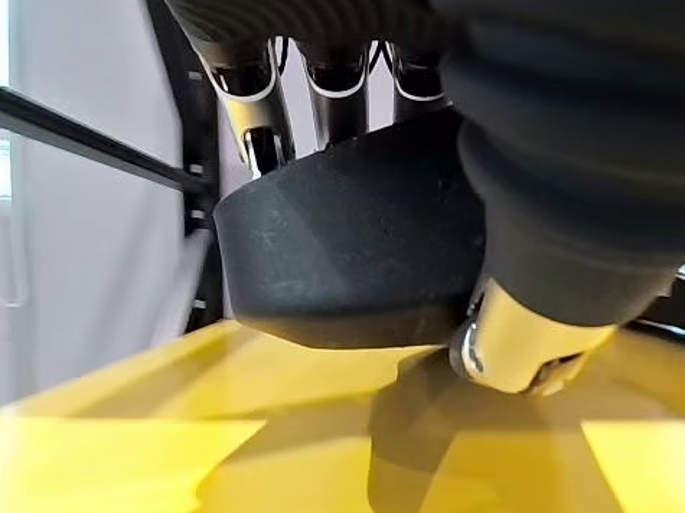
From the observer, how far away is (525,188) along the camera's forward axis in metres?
0.063

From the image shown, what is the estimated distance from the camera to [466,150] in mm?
72

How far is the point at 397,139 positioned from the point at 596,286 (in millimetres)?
56

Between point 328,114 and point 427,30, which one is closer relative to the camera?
point 427,30

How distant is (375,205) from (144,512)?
0.082 metres

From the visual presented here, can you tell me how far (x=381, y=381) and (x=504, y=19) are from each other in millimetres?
140

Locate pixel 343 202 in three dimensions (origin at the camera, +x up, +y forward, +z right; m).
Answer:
(0.013, 0.107, 0.000)

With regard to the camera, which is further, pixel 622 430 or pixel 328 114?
pixel 328 114

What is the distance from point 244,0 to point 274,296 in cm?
6.0

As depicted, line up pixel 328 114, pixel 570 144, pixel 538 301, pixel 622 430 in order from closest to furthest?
pixel 570 144
pixel 538 301
pixel 622 430
pixel 328 114

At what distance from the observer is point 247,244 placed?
117 millimetres

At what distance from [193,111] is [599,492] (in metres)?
0.707

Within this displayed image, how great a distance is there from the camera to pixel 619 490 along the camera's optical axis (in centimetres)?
9.0

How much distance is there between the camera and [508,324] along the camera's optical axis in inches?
3.32

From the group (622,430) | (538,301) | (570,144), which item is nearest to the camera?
(570,144)

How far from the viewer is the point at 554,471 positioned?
0.098m

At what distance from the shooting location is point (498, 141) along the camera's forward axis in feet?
0.216

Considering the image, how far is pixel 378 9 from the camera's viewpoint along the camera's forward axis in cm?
7.8

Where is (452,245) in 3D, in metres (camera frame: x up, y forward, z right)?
(0.002, 0.097, 0.024)

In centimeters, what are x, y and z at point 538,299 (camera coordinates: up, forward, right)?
(-0.7, 7.6, 3.4)

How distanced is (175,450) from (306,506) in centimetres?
4.7

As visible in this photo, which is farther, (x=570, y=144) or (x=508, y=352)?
(x=508, y=352)

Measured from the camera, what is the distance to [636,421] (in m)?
0.127
